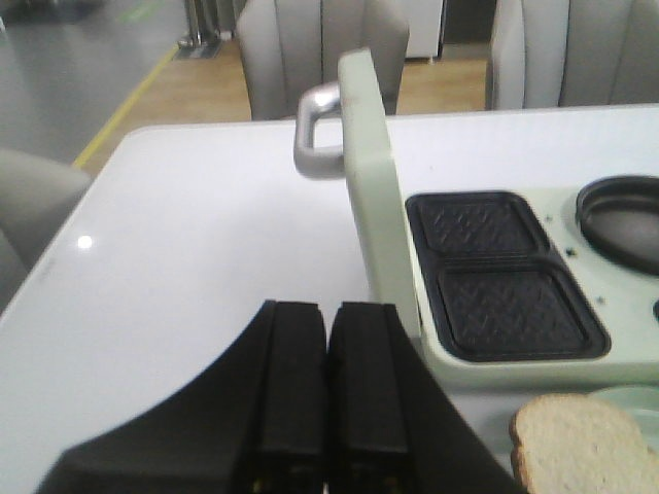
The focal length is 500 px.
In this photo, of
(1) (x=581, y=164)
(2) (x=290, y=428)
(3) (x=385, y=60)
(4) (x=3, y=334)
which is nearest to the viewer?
(2) (x=290, y=428)

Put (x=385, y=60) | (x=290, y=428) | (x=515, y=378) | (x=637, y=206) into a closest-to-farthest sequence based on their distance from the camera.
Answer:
(x=290, y=428)
(x=515, y=378)
(x=637, y=206)
(x=385, y=60)

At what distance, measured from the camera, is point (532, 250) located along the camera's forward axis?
50.5cm

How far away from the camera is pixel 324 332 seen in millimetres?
104

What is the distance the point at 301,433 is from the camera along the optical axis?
0.248 ft

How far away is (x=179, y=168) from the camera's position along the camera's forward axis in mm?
781

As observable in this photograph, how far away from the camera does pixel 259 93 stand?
151.3 centimetres

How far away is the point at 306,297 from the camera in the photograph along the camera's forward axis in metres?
0.55

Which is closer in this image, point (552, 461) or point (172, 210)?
point (552, 461)

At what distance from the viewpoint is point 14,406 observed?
45.0 cm

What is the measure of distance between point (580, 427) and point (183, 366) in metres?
0.34

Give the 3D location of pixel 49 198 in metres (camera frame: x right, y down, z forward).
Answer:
(-0.394, -0.037, 0.715)

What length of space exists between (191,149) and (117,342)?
404mm

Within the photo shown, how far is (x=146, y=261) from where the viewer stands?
1.978 ft

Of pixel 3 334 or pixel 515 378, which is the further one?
pixel 3 334

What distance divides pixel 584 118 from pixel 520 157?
19.8cm

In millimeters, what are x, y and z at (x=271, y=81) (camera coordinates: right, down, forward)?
(-178, -429, 1522)

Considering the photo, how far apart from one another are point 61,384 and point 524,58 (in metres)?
1.22

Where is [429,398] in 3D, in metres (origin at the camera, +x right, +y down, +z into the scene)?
(0.016, 0.028, 0.082)

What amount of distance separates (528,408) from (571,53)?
46.61 inches

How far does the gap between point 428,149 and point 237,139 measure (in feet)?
1.05

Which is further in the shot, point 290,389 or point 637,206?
point 637,206

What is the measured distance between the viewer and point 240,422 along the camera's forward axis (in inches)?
2.86
